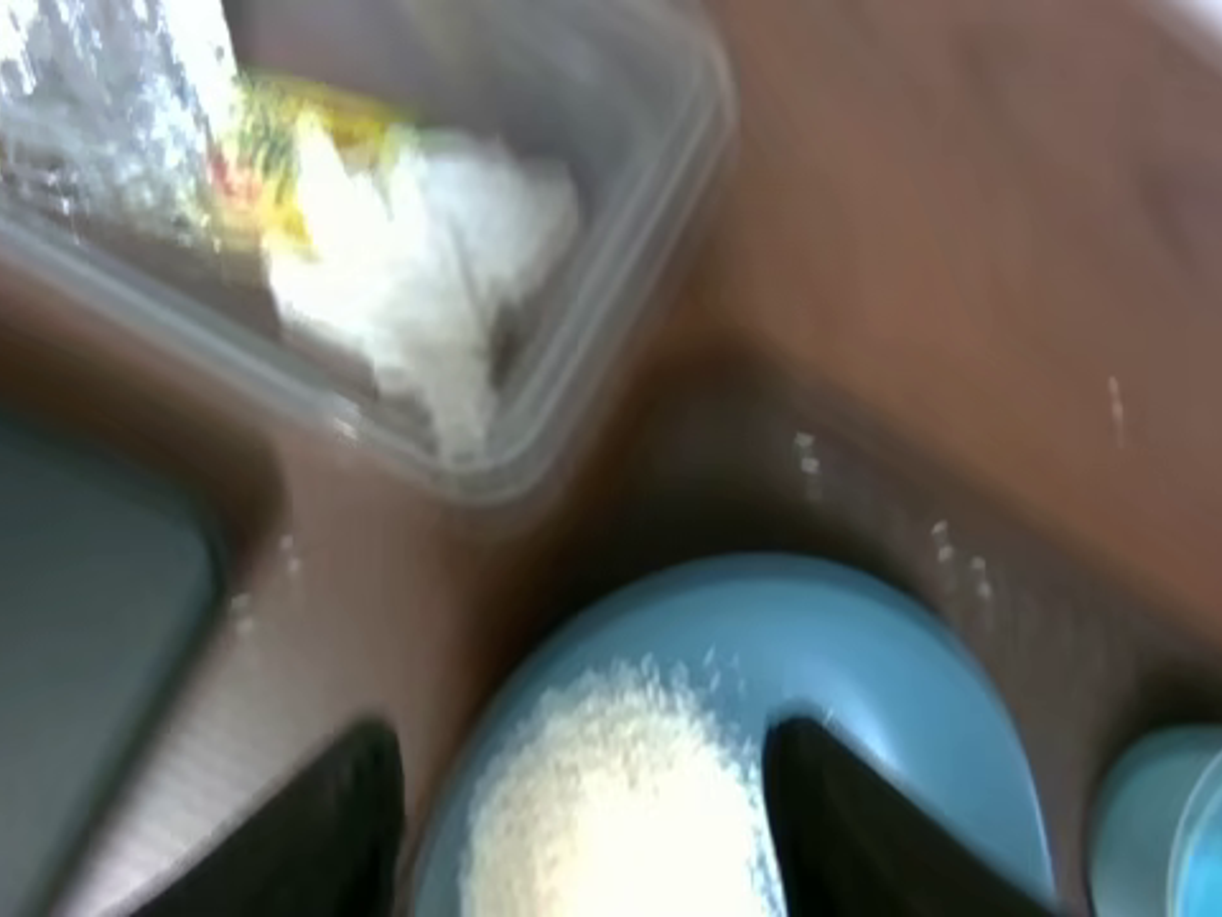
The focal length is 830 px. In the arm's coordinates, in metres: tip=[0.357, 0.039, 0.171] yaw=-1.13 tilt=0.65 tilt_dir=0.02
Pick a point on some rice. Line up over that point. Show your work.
Rice: at (619, 829)
Going straight down, the gripper lands at: (413, 635)
Gap right in the picture ~ 0.066 m
Gap up in the picture ~ -0.062 m
Picture right, in the arm's axes = (cos(yaw), sin(yaw)) = (cos(-1.13), sin(-1.13)) = (0.427, -0.904)
Picture up, in the arm's axes = (-sin(yaw), cos(yaw)) = (0.904, 0.427)
Move = gap right * picture right + gap up * picture up = 0.066 * (0.427, -0.904) + (-0.062) * (0.904, 0.427) = (-0.028, -0.086) m
New position = tip + move = (0.357, 0.039) + (-0.028, -0.086) = (0.329, -0.047) m
Distance to move = sqrt((-0.028)**2 + (-0.086)**2) = 0.090 m
Lined up before moving (within 0.02 m)? 0.090 >= 0.02, so no
